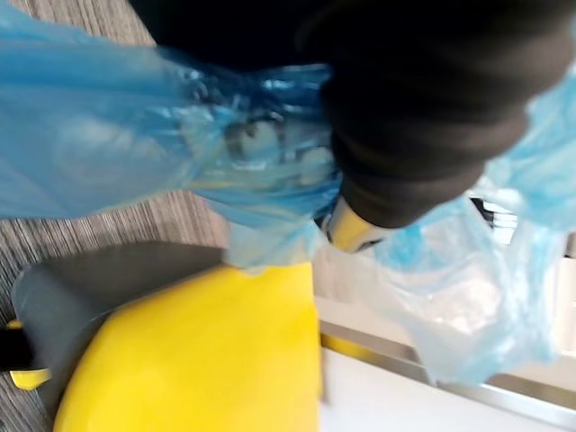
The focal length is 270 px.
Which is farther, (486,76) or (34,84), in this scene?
(34,84)

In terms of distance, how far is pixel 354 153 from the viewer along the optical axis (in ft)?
0.230

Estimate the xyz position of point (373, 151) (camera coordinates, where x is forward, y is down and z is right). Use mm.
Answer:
(64, -17, 18)

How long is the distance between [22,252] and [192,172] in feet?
1.775

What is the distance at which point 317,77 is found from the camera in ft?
0.291

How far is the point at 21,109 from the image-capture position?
0.098 metres

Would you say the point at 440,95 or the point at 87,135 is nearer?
the point at 440,95

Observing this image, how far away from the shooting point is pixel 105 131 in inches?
4.16

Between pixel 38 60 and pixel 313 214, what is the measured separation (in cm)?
10.0

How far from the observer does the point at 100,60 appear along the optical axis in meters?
0.077

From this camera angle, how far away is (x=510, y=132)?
0.060 m

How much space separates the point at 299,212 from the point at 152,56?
0.237 ft

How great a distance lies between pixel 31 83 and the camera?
0.081 meters

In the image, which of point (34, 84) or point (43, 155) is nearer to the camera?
point (34, 84)

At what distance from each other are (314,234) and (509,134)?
0.378 ft

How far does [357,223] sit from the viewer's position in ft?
0.306

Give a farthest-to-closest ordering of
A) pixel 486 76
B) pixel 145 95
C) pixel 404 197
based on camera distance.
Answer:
pixel 145 95 → pixel 404 197 → pixel 486 76

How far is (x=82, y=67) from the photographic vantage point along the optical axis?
3.03 inches

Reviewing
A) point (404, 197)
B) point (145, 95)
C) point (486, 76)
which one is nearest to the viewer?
point (486, 76)

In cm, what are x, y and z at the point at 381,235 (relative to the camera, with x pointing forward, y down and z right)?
(9.9, 0.4, 3.1)

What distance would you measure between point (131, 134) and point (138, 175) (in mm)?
19

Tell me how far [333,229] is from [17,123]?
130mm

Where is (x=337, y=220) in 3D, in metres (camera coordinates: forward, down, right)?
(0.102, -0.001, 0.016)
